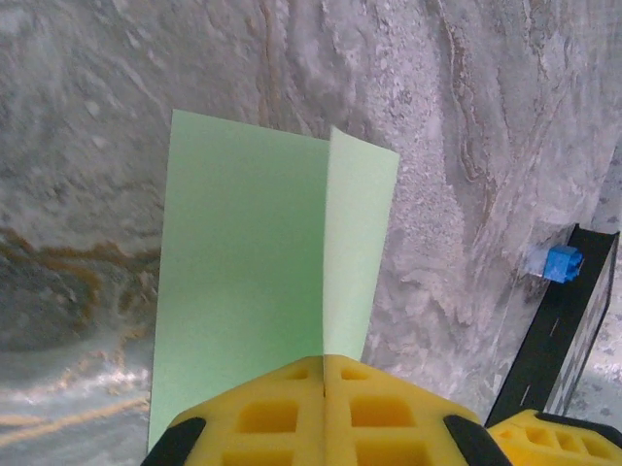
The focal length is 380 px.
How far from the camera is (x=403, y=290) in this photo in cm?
19.4

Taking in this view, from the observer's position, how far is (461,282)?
0.244m

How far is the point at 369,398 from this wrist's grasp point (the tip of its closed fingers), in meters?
0.024

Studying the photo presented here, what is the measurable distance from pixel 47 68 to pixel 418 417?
3.66 inches

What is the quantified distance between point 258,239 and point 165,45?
0.056 m

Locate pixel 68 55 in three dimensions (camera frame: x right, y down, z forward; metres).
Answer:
(-0.049, -0.035, 0.074)

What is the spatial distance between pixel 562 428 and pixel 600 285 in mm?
338

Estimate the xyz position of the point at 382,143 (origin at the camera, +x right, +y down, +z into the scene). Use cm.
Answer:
(2.6, -3.6, 15.1)

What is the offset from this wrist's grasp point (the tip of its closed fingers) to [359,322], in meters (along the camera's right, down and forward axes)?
(0.018, 0.004, 0.076)

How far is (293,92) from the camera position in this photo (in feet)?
0.377

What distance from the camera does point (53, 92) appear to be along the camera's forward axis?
0.243 feet

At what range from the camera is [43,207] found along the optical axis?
77 millimetres

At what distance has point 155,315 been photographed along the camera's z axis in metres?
0.101

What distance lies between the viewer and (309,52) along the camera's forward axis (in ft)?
0.379

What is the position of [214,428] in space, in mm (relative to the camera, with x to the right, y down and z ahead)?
(-16, 31, 60)

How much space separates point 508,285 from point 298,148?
27.3cm

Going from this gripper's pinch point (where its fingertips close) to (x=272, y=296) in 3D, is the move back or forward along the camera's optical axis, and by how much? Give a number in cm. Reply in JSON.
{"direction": "forward", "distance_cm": 3.2}

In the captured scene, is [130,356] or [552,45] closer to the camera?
[130,356]

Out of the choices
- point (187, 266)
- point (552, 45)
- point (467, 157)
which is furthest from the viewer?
point (552, 45)

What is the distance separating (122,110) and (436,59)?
0.134 meters

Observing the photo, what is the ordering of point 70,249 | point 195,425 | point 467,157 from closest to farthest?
point 195,425, point 70,249, point 467,157

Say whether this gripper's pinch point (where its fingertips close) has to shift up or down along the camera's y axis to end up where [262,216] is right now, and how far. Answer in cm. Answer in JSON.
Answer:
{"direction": "up", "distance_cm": 4.0}

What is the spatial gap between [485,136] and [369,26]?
0.388ft

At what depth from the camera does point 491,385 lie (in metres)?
0.361

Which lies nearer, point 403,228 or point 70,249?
point 70,249

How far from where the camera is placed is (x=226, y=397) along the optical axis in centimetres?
7.0
